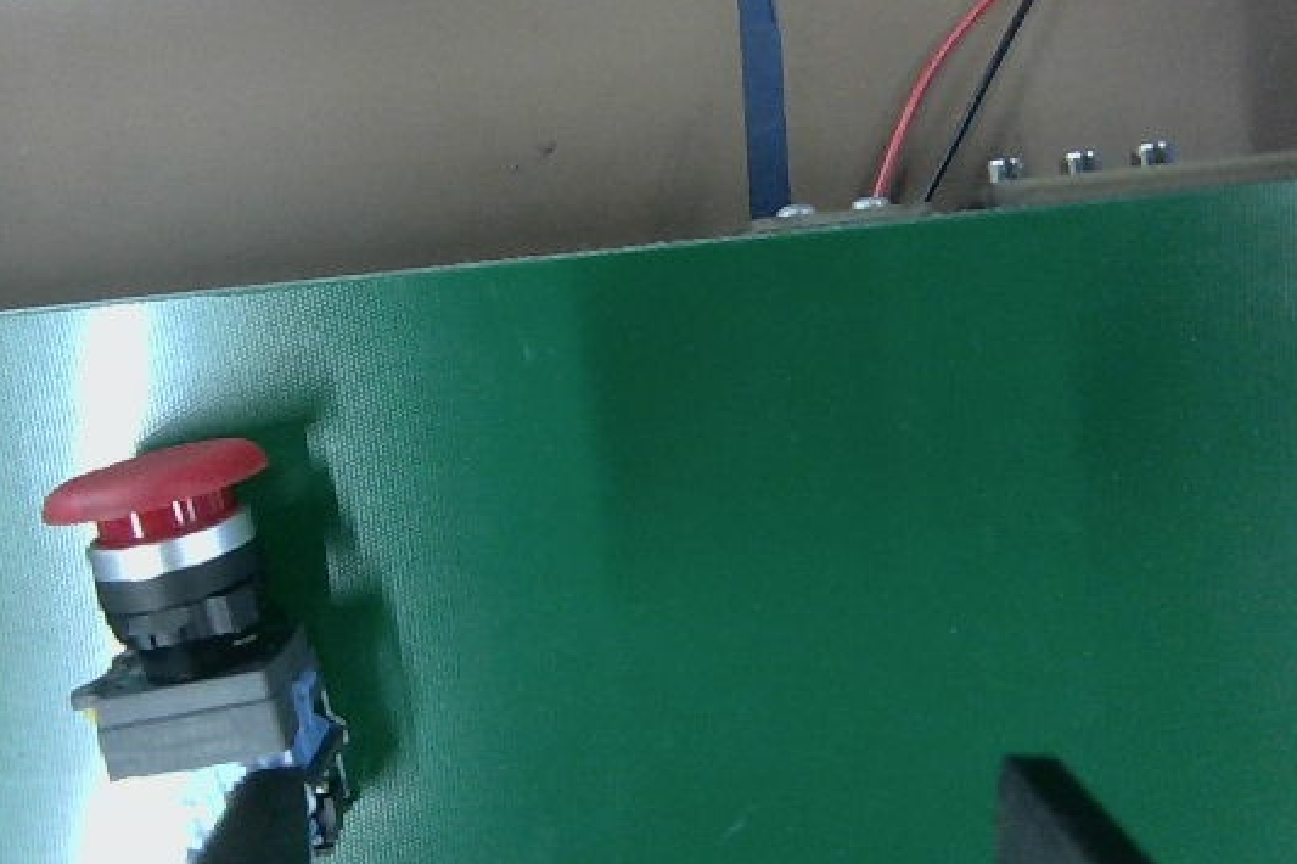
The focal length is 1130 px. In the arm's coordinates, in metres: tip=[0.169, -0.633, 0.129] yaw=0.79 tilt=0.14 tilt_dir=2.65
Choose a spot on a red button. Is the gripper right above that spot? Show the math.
Red button: at (159, 495)
Where the gripper would land: (636, 679)
Offset right in the picture: about -0.087 m
Offset up in the picture: about 0.040 m
Picture right, in the arm's axes = (cos(yaw), sin(yaw)) = (cos(0.79), sin(0.79)) = (0.704, 0.710)
Picture up, in the arm's axes = (-sin(yaw), cos(yaw)) = (-0.710, 0.704)
Move = offset right * picture right + offset up * picture up = -0.087 * (0.704, 0.710) + 0.040 * (-0.710, 0.704) = (-0.090, -0.034) m
Goal = tip + move = (0.169, -0.633) + (-0.090, -0.034) = (0.079, -0.667) m
Distance to move = sqrt((-0.090)^2 + (-0.034)^2) = 0.096 m
Lined up (within 0.02 m)? 0.096 >= 0.02, so no
